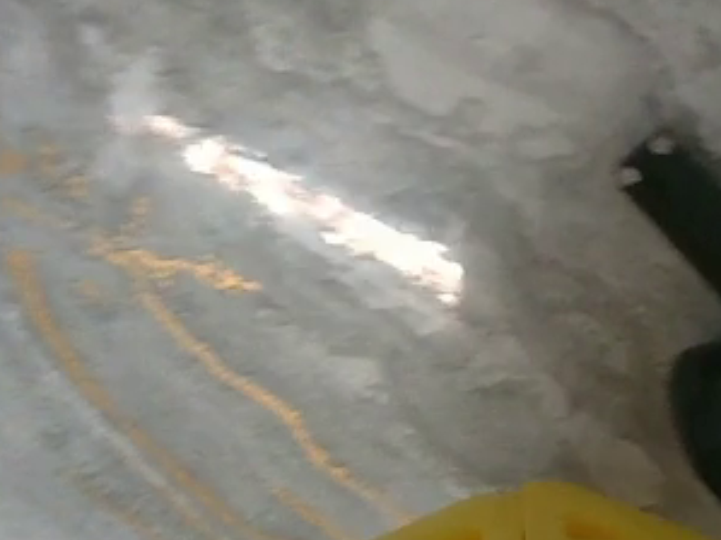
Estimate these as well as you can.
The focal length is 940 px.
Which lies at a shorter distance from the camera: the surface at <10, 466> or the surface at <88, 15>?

surface at <88, 15>

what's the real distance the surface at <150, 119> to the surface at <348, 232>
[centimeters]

2.3

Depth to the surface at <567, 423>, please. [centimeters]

9.5

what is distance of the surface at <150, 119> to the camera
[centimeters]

9.8

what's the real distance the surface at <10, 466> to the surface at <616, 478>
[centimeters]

7.6

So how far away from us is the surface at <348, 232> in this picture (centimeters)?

9.5

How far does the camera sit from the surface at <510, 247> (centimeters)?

8.8

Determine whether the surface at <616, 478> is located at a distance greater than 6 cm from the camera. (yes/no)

Yes

